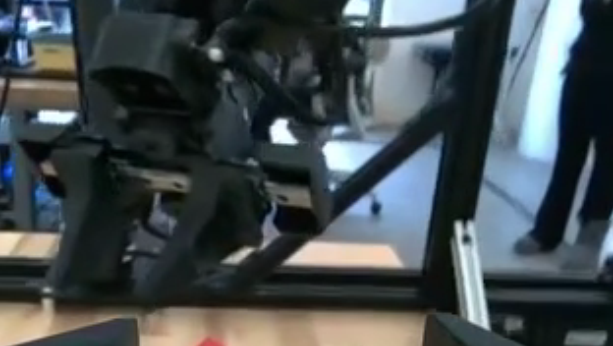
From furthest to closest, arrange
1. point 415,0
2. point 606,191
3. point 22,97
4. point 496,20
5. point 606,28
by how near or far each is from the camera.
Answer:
point 415,0
point 606,191
point 606,28
point 22,97
point 496,20

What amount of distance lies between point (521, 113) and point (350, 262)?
11.964 ft

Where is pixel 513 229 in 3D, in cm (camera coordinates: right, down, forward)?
(105.3, 29.8, 343.6)

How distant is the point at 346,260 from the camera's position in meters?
0.81

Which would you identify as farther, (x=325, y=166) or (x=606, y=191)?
(x=606, y=191)

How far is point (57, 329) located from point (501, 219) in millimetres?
3206

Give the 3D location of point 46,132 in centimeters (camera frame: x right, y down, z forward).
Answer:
(-15.1, -2.4, 35.5)

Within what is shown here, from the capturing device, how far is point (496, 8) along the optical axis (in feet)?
2.06

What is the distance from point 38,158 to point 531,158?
163.66 inches

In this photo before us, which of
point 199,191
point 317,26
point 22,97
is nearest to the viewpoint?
point 199,191

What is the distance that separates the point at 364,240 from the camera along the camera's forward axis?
10.371 feet

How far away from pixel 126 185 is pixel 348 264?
0.48 metres

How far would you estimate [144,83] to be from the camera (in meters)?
0.32

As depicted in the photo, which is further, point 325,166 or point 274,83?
point 274,83

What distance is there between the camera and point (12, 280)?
0.65 metres

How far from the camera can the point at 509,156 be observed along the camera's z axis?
4272 mm

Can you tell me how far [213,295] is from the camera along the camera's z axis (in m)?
0.67

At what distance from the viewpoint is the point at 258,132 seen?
14.82 inches

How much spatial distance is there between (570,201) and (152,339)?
116.35 inches

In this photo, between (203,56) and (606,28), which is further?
(606,28)

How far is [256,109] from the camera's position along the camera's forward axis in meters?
0.38

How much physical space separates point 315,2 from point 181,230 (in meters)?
0.14

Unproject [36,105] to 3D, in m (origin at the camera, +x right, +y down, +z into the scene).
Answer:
(-0.794, -0.201, 1.805)
